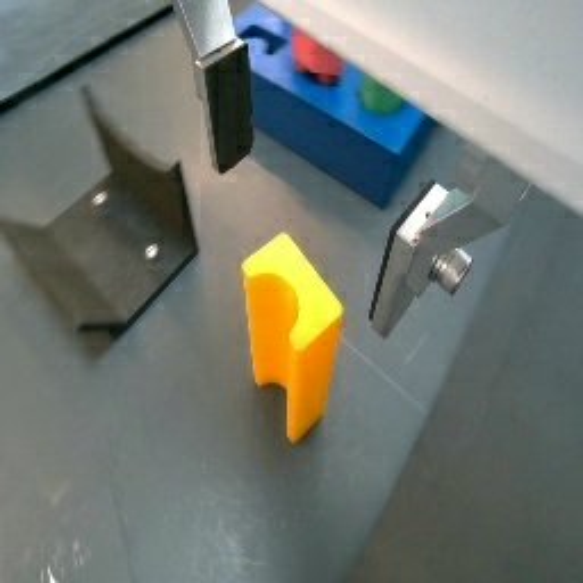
Give me the range from the camera to the point at [545, 231].
11.4 inches

the depth at the point at [160, 442]?
9.5 inches

Of the two, the point at [543, 167] and the point at [260, 46], which is closest to the camera?
The point at [543, 167]

How far is the point at [543, 167] located from the point at [17, 438]?
12.0 inches

What is the Euclidean distance between the point at [222, 513] and the point at [260, 46]?
13.1 inches

